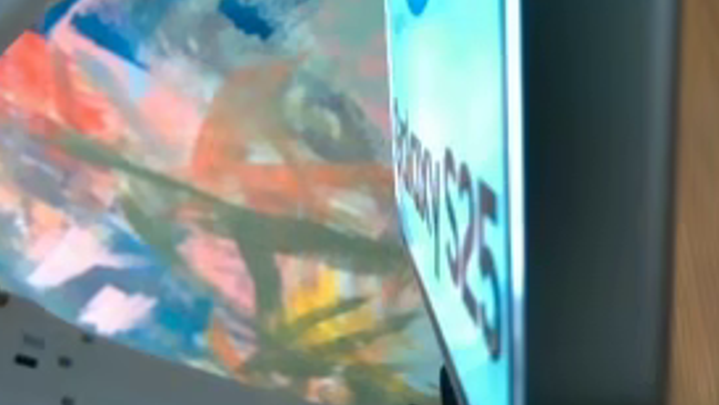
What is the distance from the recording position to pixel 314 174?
1088 millimetres

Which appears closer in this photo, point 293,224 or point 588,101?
point 588,101

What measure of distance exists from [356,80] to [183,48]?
187 mm

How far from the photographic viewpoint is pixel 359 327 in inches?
53.04

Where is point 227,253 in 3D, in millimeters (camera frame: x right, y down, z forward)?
(-180, 75, 1232)

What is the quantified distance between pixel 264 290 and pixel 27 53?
0.48m

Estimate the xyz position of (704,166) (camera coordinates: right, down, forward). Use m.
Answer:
(0.221, -0.023, 0.529)

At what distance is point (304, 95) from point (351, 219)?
8.54 inches

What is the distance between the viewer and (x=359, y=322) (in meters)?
1.33

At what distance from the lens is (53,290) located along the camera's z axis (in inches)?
52.78

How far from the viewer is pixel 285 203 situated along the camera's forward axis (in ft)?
3.72

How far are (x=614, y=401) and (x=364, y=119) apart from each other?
0.97m

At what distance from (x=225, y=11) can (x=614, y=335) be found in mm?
903

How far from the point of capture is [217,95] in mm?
1002

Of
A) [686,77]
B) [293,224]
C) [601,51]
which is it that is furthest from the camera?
[293,224]

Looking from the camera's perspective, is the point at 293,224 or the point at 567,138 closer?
the point at 567,138

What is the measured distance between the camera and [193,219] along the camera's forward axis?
117.5cm

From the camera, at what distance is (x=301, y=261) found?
122.7 cm

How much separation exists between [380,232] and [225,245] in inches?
8.71

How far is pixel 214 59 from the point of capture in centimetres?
96.2

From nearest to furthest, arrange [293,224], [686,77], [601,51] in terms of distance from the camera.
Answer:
1. [601,51]
2. [686,77]
3. [293,224]

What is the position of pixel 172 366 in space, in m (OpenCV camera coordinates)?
(-0.079, 0.071, 0.374)
